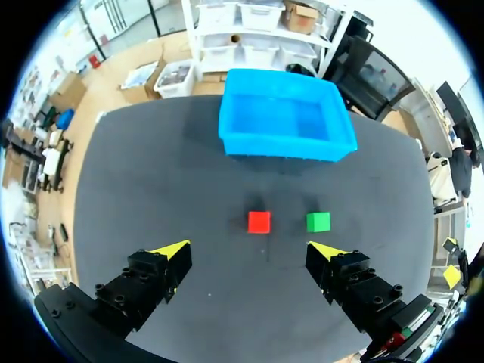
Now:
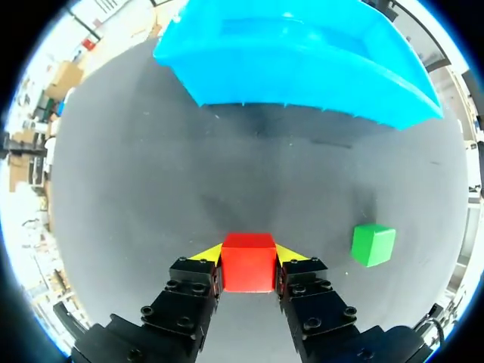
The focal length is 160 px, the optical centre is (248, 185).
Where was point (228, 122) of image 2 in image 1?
[241, 164]
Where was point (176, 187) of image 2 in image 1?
[214, 194]
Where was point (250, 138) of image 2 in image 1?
[251, 171]
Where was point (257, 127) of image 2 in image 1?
[254, 167]
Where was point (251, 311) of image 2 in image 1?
[252, 267]
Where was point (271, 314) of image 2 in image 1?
[264, 271]
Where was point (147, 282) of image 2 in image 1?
hidden
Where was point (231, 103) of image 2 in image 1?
[242, 154]
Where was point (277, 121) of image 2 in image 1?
[263, 164]
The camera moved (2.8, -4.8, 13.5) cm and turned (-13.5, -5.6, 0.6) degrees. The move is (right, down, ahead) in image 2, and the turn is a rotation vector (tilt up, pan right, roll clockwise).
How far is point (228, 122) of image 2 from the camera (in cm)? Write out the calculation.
In image 1: (241, 164)
Lens distortion: small
With the camera's turn undone = (241, 164) rotated by (13.5, 5.6, -0.6) degrees = (256, 124)
Parallax in x = 256 - 228 = 28 px
Pixels from centre = 256 - 248 = 8 px
Depth = (focal length · move right - pixels from centre · move ahead) / parallax = (160 · 2.8 - 8 · 13.5) / 28 = (448 - 108) / 28 = 340 / 28 = 12.1 cm
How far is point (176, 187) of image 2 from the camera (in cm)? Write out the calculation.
In image 1: (214, 194)
Lens distortion: too large to triangulate
Estimated depth ≈ 12.1 cm
